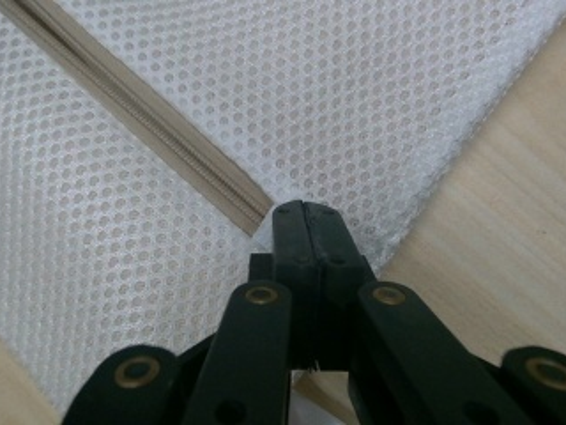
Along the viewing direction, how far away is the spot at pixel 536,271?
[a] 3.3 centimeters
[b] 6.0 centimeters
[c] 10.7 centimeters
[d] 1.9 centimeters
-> [c]
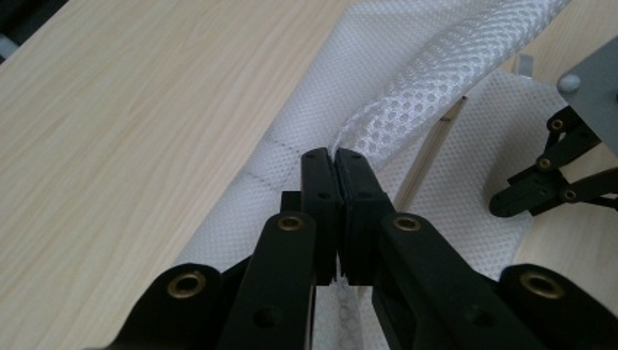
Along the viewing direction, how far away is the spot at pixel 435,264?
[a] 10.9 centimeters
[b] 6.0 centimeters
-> [b]
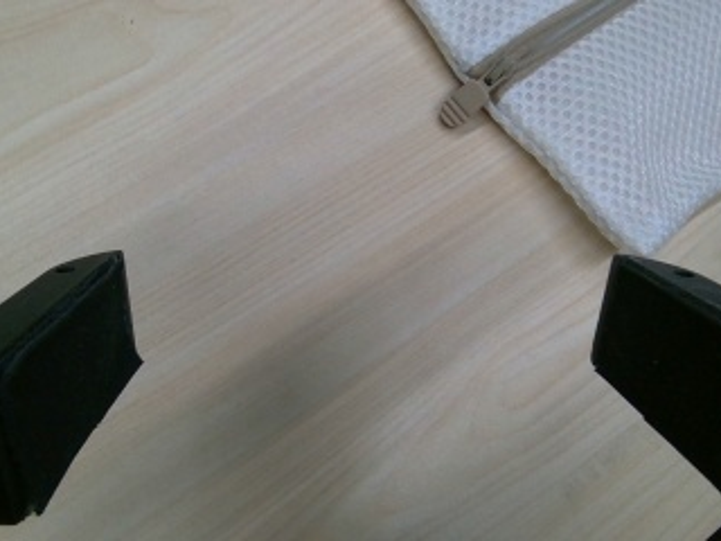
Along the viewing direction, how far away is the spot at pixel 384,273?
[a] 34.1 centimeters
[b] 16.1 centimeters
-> [b]
